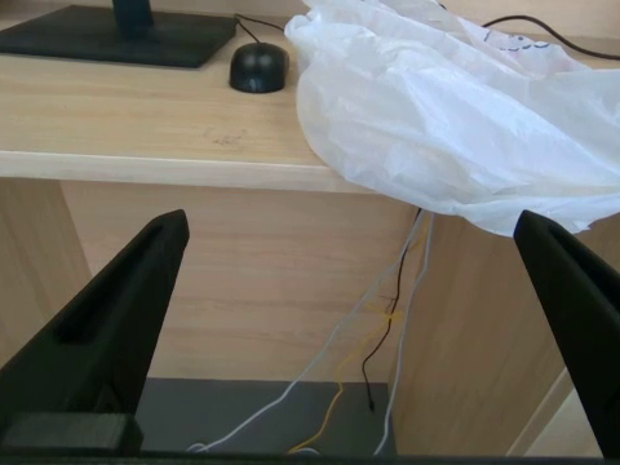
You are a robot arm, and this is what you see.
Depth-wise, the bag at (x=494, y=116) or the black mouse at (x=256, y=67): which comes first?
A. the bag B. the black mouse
A
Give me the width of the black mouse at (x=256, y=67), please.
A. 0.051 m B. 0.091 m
A
